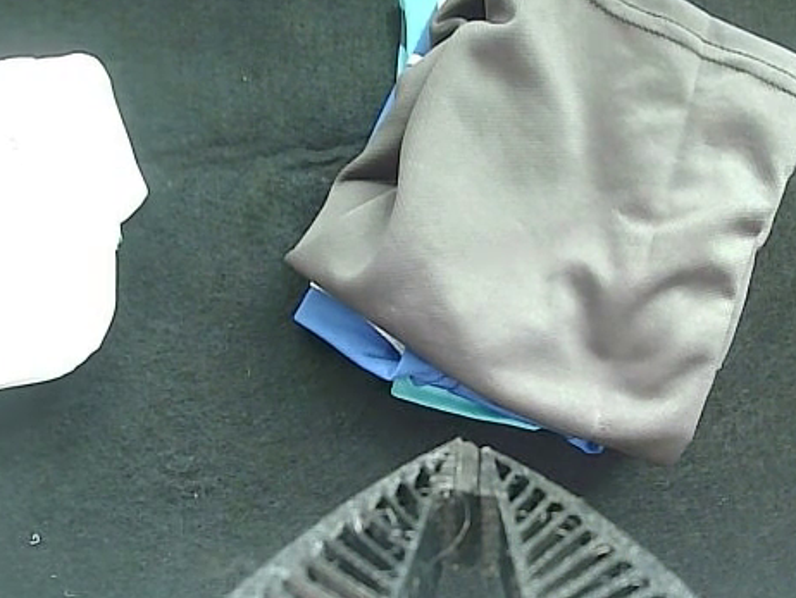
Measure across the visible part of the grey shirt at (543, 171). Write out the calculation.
True size ≈ 15.2 cm
Endpoints: (397, 93), (748, 282)
Size in pixels = √((748 − 397)² + (282 − 93)²) = 399 px
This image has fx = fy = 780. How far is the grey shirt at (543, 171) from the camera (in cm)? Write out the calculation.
Distance = focal length × true size ÷ size in pixels = 780 × 15.2 ÷ 399 = 29.7 cm
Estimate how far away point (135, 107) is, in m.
0.304
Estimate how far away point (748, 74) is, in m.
0.300
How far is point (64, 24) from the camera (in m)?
0.300
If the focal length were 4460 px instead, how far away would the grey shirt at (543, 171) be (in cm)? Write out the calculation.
Distance = focal length × true size ÷ size in pixels = 4460 × 15.2 ÷ 399 = 169.9 cm
